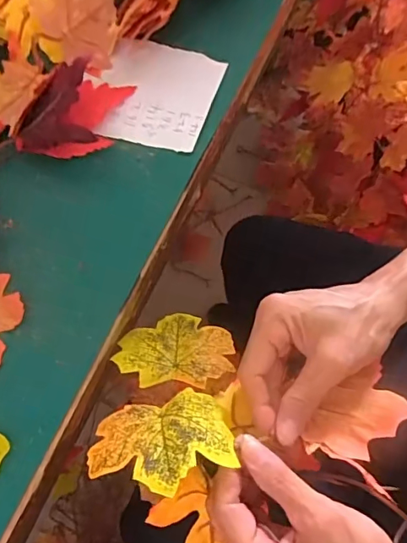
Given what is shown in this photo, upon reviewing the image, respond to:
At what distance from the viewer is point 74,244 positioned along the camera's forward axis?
38.6 centimetres

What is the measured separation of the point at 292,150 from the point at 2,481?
0.957 meters

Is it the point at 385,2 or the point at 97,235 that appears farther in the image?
the point at 385,2

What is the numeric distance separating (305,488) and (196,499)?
8.9 cm

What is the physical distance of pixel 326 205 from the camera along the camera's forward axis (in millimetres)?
1053

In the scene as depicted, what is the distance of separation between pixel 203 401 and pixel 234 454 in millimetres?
45

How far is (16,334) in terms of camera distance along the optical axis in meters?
0.355

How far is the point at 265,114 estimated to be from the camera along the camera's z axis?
121.7 cm

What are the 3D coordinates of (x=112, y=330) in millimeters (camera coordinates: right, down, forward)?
(-70, 49, 362)

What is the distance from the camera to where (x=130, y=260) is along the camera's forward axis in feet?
1.248

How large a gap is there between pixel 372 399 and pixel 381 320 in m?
0.053

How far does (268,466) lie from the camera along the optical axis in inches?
10.97

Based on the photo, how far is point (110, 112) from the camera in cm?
41.8

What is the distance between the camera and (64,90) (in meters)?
0.388

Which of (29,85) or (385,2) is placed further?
(385,2)

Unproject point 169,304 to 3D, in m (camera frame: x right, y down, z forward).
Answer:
(-0.080, 0.088, 1.088)

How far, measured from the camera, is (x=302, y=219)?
1018mm

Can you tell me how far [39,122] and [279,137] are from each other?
2.659 ft

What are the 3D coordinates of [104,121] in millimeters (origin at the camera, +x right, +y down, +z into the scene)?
(-83, -119, 414)
